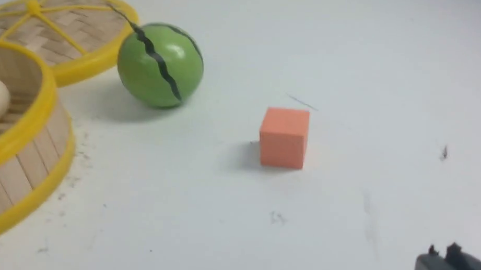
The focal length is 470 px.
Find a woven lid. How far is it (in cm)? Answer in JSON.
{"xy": [66, 24], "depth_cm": 51.6}
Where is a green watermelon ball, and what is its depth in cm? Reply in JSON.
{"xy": [159, 62], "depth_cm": 39.0}
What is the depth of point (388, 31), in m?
0.529
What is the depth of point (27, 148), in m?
0.330
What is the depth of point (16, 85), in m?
0.426
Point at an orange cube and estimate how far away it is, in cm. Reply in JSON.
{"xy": [284, 127], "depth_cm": 34.8}
